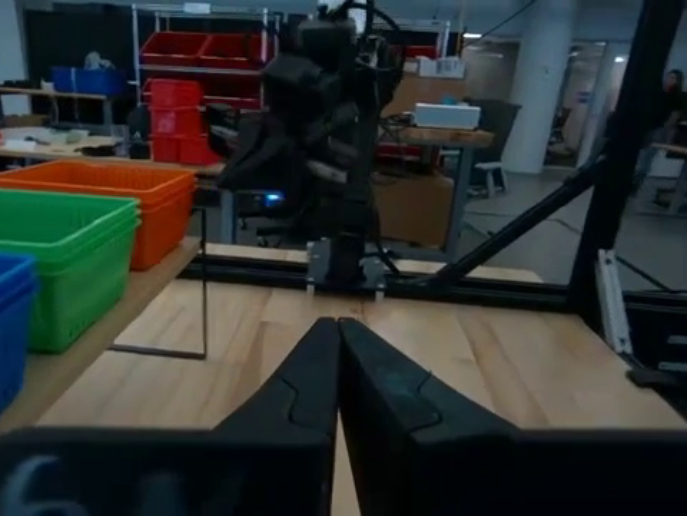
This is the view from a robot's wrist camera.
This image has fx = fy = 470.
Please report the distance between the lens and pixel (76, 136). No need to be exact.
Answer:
About 275 centimetres.
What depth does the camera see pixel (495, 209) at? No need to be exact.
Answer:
About 385 centimetres.
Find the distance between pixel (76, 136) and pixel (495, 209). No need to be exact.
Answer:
About 311 centimetres.
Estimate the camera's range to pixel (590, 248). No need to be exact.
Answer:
About 74 centimetres.
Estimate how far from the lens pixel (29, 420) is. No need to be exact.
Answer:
About 22 centimetres.
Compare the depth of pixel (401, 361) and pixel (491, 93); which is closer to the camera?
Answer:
Pixel (401, 361).
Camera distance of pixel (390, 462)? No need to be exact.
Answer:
About 7 centimetres.
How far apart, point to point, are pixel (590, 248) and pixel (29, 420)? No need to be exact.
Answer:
About 76 centimetres.
